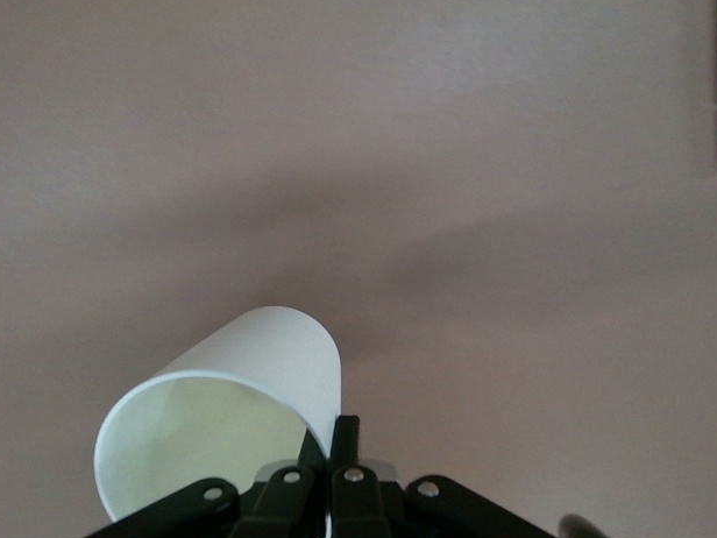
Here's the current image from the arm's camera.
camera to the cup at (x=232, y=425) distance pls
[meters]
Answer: 0.199 meters
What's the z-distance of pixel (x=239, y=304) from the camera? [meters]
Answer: 0.308 meters
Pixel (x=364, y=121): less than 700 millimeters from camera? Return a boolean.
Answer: true
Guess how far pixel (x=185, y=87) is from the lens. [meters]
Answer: 0.269 meters
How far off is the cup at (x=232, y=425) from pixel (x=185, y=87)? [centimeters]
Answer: 19.6 centimeters
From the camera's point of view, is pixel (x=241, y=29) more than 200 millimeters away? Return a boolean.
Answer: true
